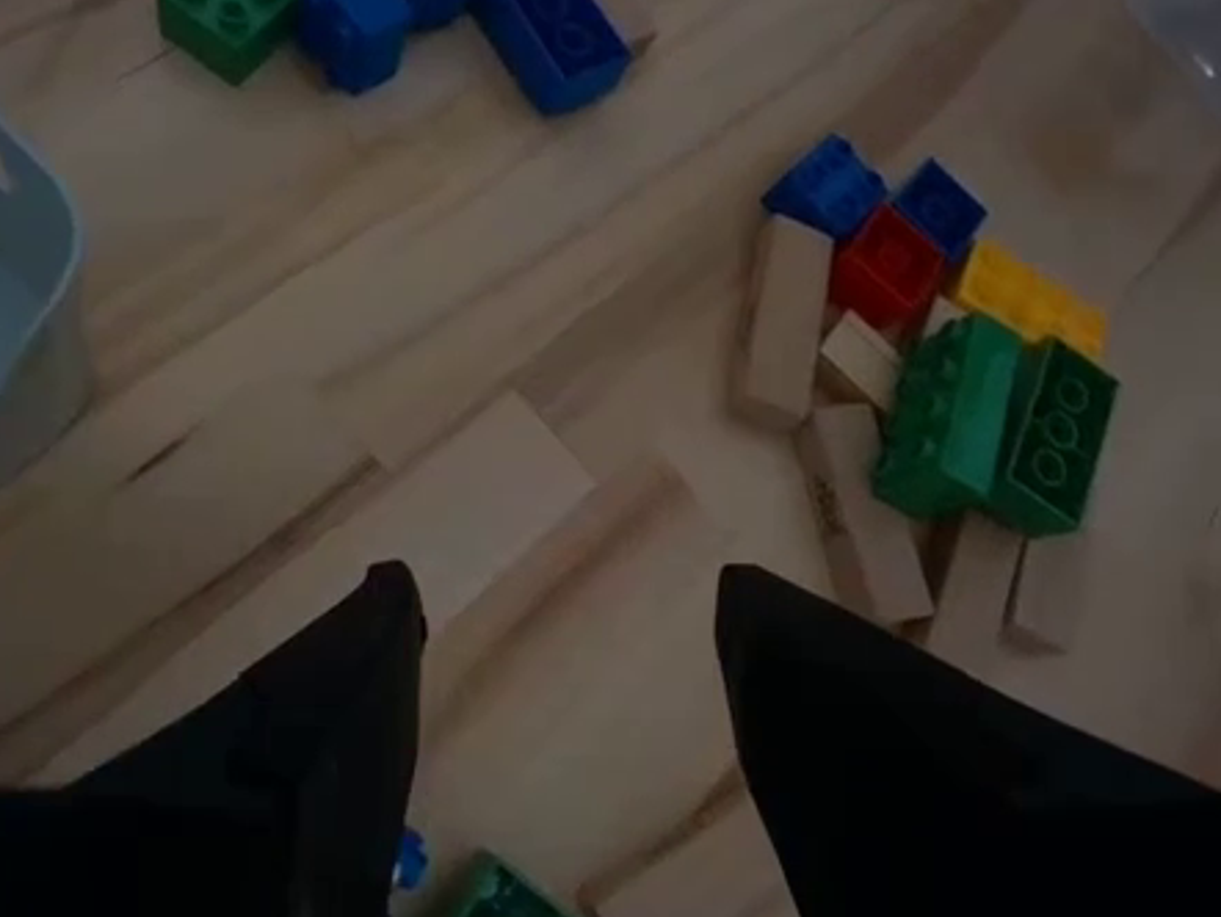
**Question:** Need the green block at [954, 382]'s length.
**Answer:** About 2.7 inches.

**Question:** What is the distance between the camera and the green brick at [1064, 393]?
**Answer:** About 12.4 inches.

